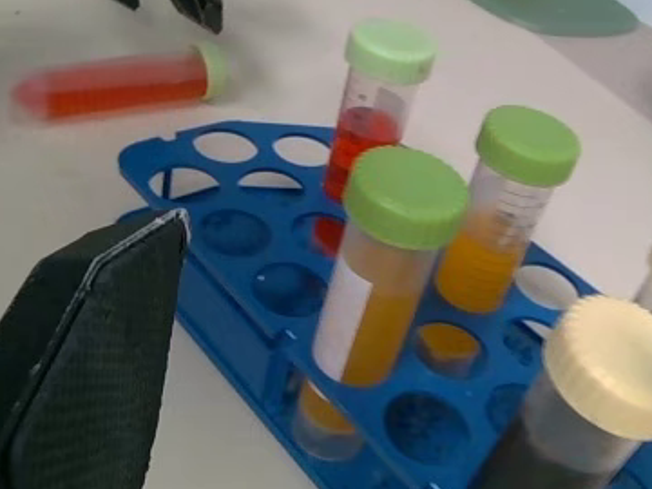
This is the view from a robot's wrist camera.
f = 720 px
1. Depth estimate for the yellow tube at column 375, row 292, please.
About 20.8 centimetres
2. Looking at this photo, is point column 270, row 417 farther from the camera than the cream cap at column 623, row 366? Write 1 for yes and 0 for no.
1
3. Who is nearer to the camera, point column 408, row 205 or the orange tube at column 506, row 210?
Point column 408, row 205
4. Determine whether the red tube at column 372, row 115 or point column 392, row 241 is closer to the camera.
Point column 392, row 241
